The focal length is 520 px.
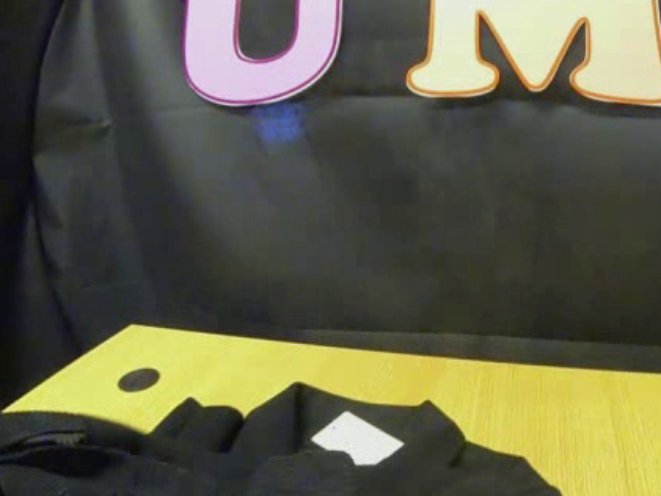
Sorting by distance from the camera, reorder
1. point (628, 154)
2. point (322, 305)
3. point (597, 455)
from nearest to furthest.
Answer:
point (597, 455), point (628, 154), point (322, 305)

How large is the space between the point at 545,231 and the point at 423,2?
37.9 cm

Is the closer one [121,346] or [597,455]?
[597,455]

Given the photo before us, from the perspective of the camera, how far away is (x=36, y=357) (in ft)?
2.861

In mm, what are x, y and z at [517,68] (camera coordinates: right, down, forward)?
(211, -263, 578)

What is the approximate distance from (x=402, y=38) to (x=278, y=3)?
19.9 centimetres

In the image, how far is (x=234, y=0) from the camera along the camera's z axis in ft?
2.291

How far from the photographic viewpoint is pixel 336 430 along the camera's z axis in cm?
40.4

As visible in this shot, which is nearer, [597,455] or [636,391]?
[597,455]

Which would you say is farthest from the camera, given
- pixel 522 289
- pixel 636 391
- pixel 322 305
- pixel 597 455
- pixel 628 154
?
pixel 322 305

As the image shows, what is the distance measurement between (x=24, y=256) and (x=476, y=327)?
80.6 centimetres

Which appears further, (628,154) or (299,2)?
(299,2)

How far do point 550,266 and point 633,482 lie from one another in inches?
14.27

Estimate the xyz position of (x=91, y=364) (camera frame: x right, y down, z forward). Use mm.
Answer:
(-316, 149, 607)

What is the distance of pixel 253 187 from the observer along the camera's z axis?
0.734 meters

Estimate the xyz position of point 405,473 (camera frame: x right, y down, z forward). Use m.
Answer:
(0.049, 0.175, 0.324)

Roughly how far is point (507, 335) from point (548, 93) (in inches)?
14.19

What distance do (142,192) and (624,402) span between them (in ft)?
2.491

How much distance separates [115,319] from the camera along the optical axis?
86.9 cm

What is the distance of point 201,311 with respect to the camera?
0.813m

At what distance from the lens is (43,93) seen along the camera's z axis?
79.8 cm

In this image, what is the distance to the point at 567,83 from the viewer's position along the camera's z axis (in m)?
0.562

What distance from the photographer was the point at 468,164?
623 millimetres
